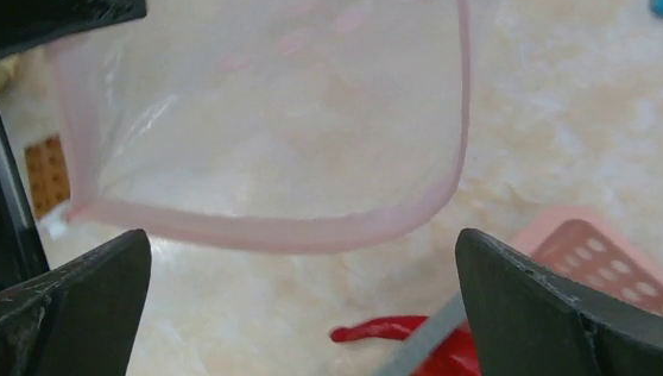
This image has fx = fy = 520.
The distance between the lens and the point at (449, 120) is 37.0 centimeters.
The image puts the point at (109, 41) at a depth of 42.3 centimeters.
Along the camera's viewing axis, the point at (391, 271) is 33.6 centimeters out.
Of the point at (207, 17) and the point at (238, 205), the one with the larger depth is the point at (207, 17).
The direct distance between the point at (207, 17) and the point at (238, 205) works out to 17.0 centimeters.
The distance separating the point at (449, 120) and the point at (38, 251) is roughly 31.0 centimeters.
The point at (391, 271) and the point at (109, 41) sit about 30.0 centimeters from each other.
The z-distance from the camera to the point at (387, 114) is 37.6 centimeters.
